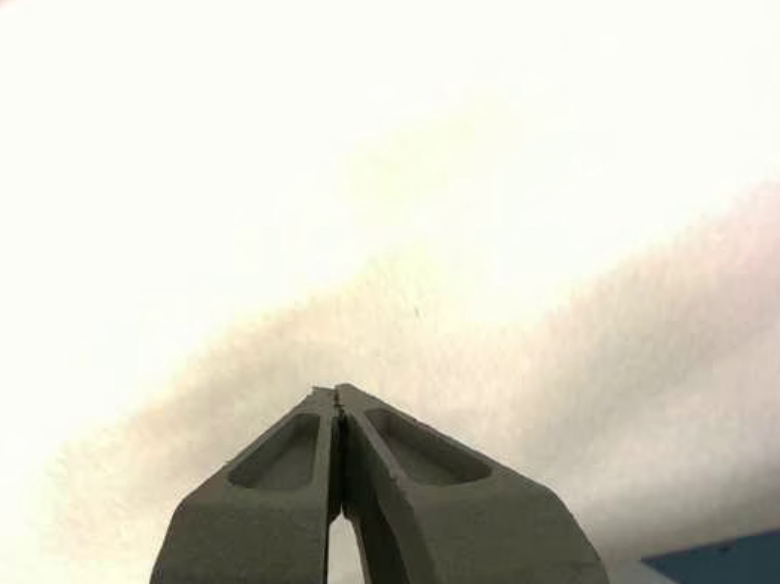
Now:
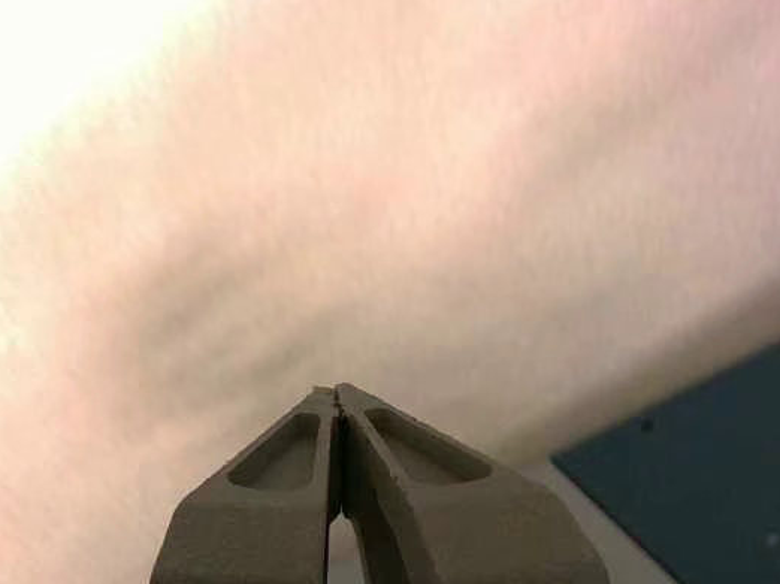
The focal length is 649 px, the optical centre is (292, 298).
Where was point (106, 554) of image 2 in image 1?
out of view
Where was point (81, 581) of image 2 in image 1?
out of view
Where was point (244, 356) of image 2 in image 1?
out of view
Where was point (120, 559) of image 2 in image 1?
out of view
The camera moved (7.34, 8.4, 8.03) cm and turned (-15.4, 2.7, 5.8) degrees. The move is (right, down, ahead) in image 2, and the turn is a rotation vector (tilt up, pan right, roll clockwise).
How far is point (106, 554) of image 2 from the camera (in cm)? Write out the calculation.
Same point in image 1: out of view, so can't triangulate
Estimated depth ≈ 19.4 cm
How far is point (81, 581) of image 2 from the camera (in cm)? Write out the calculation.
Same point in image 1: out of view, so can't triangulate
Estimated depth ≈ 19.6 cm
